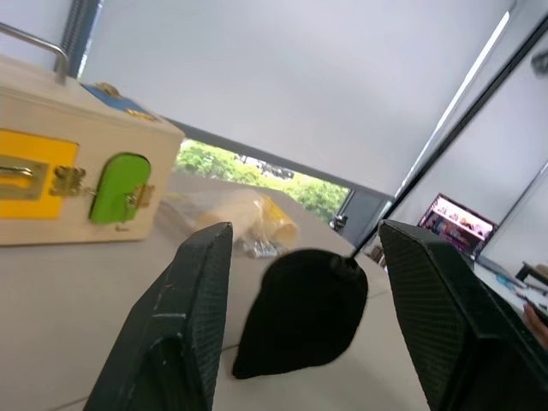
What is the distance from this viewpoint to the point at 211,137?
0.830 meters

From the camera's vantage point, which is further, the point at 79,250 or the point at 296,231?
the point at 296,231

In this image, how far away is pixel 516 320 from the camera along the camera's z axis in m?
0.061

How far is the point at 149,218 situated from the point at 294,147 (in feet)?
2.417

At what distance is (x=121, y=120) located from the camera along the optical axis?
0.278m

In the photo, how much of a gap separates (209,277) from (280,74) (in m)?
0.869

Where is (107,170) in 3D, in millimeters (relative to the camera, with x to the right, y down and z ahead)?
(-144, -31, 291)

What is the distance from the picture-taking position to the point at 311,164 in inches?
44.65

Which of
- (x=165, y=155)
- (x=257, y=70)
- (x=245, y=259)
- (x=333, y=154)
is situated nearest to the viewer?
(x=165, y=155)

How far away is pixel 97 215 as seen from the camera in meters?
0.307

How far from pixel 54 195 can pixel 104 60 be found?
0.435 metres

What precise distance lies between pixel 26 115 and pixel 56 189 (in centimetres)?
6.4

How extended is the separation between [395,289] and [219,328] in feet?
0.160

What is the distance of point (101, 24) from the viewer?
578 millimetres

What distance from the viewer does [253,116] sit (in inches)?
34.76

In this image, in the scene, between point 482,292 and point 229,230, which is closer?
point 482,292

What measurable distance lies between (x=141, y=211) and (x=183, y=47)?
18.03 inches

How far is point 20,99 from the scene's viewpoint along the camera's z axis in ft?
0.734

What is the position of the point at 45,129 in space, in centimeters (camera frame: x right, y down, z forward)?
(-16.5, -5.6, 24.3)

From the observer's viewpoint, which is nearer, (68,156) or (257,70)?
(68,156)

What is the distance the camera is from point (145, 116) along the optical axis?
310 millimetres

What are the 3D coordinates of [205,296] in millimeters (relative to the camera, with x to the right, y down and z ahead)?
(-14, 18, 70)

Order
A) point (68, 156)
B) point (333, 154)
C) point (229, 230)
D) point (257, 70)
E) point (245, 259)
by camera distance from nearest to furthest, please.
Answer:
point (229, 230), point (68, 156), point (245, 259), point (257, 70), point (333, 154)
